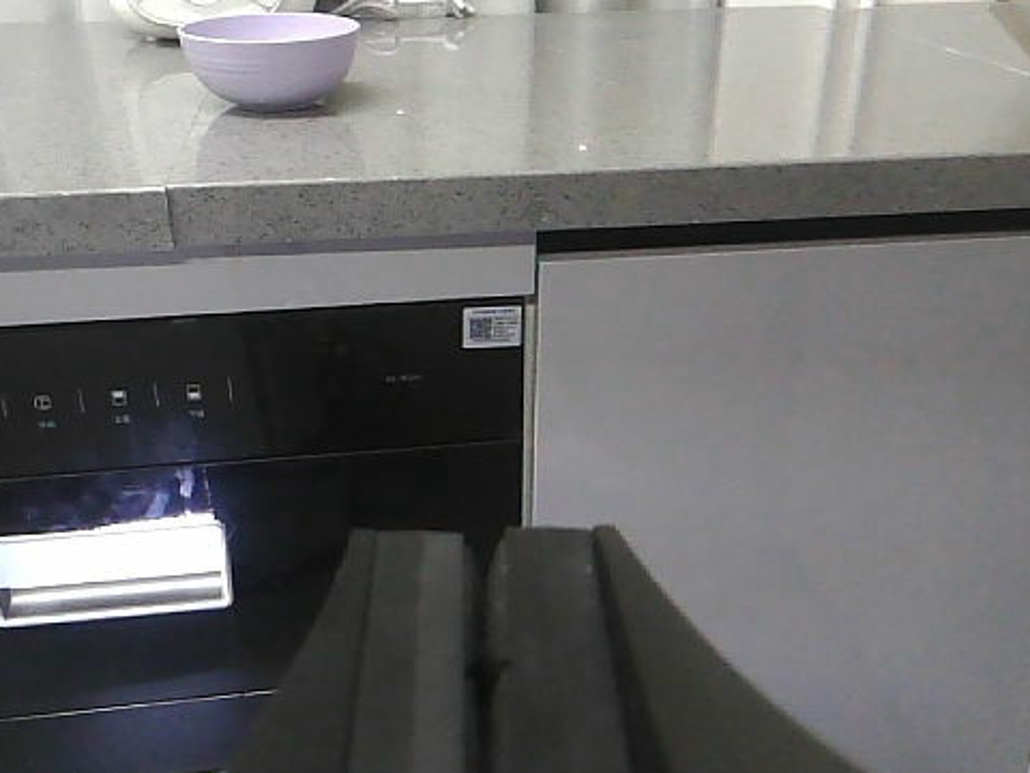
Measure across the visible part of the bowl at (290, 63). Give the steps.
Real size ≈ 11.5 cm
Edges: (189, 63), (350, 63)
Apparent size = 350 − 189 = 161 px
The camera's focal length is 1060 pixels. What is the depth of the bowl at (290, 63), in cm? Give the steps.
Depth = focal length × real size ÷ apparent size = 1060 × 11.5 ÷ 161 = 75.7 cm
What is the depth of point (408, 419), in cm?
73.0
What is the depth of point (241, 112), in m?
0.80
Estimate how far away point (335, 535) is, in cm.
75.6
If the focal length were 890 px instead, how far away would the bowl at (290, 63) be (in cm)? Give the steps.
Depth = focal length × real size ÷ apparent size = 890 × 11.5 ÷ 161 = 63.6 cm
